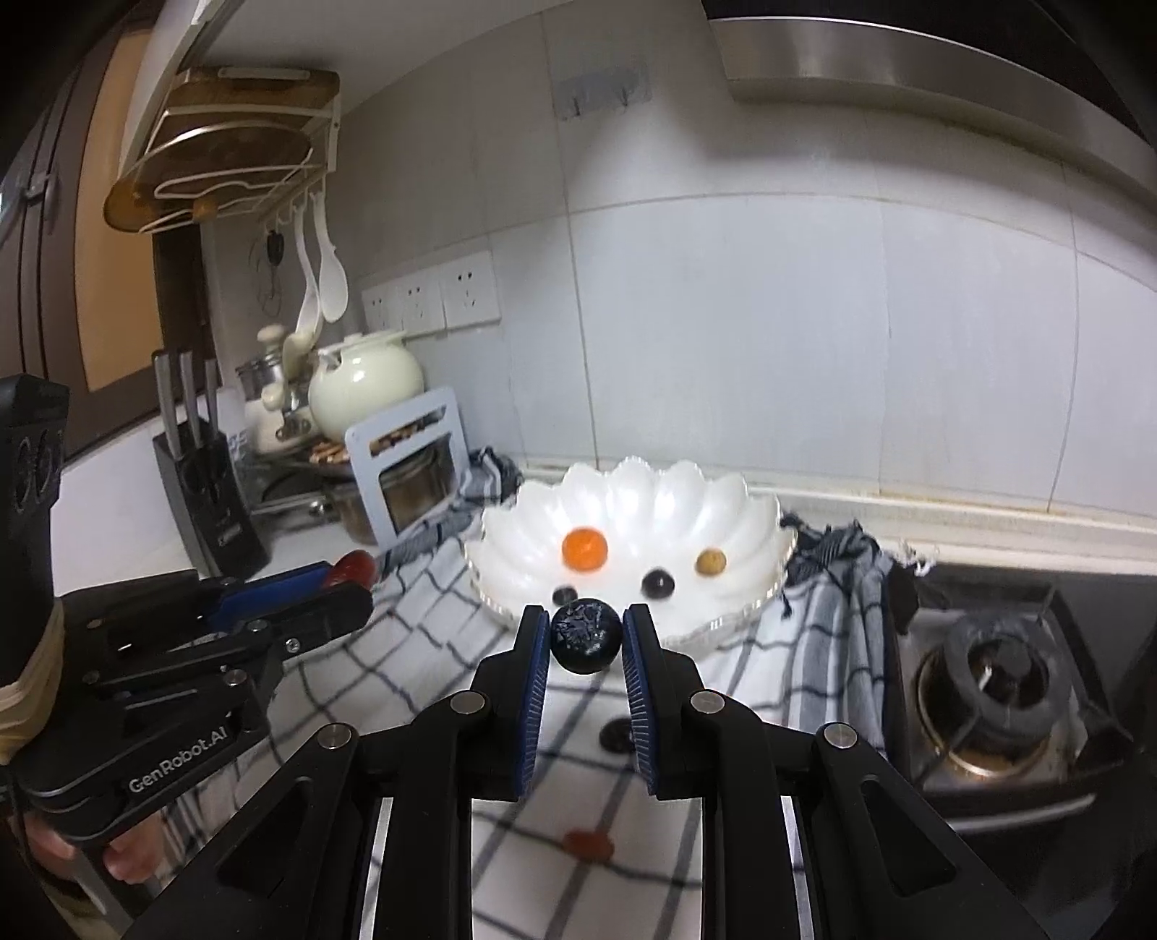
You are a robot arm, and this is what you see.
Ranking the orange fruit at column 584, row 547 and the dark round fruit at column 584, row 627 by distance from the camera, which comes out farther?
the orange fruit
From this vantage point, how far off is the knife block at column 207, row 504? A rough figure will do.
approximately 17 inches
